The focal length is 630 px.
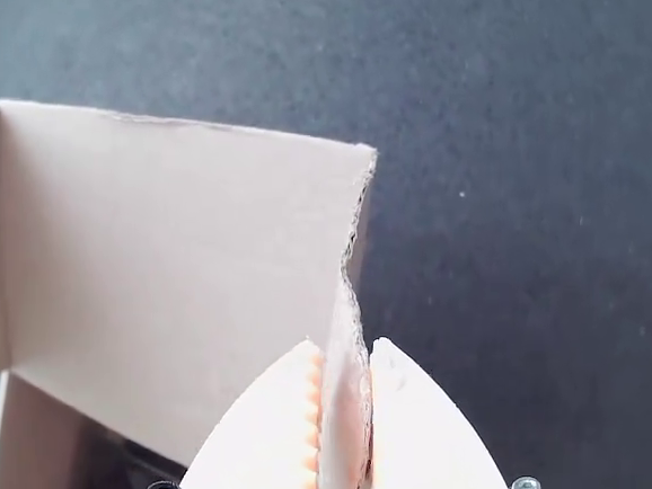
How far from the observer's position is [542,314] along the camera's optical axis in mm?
272

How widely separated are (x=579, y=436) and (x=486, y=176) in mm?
135

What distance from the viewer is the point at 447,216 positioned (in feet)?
0.977

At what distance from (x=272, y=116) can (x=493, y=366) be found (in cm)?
18.1

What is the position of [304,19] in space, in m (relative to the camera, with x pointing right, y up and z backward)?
(-0.014, 0.136, -0.354)

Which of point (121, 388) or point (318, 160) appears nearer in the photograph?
point (318, 160)

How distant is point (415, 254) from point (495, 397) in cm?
7.9

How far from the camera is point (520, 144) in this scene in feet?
0.966

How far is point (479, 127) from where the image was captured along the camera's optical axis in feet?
0.996

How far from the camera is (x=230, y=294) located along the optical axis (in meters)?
0.193

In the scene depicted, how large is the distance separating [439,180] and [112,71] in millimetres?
242

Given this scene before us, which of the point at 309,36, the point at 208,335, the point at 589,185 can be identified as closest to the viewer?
the point at 208,335

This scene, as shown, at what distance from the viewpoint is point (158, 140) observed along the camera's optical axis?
0.633ft

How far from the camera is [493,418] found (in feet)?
0.877

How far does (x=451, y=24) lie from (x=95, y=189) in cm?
21.8

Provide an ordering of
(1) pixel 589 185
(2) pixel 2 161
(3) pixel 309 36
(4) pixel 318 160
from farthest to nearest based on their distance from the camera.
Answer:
1. (3) pixel 309 36
2. (1) pixel 589 185
3. (2) pixel 2 161
4. (4) pixel 318 160

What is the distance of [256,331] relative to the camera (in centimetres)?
19.1

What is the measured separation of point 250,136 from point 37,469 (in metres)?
0.213

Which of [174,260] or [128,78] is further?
[128,78]

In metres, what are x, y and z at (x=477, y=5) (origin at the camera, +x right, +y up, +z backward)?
(0.086, 0.138, -0.321)

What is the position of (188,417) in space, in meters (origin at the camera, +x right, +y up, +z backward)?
(-0.048, -0.061, -0.207)

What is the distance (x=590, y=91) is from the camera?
0.949 ft

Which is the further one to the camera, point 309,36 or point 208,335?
point 309,36
